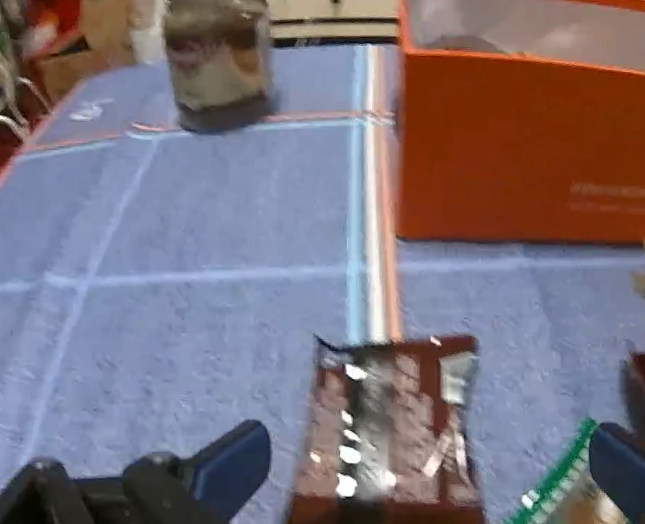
Between the spot at pixel [185, 270] and the spot at pixel [10, 121], which is further from where the shot was taken?
spot at pixel [10, 121]

Is the spot at pixel [576, 331] at less than 16 centimeters from the camera? Return a boolean.
False

Calculate the distance from the spot at pixel [536, 185] to the spot at pixel [17, 14]. Use cm. Round it. Just the number.
141

Checking: how far is the spot at pixel [17, 14] from my camera right now? Use cm. Round it. Just the number.
113

I need to know if the spot at pixel [536, 185] is closer than 10 centimeters to the camera. Return a boolean.
False

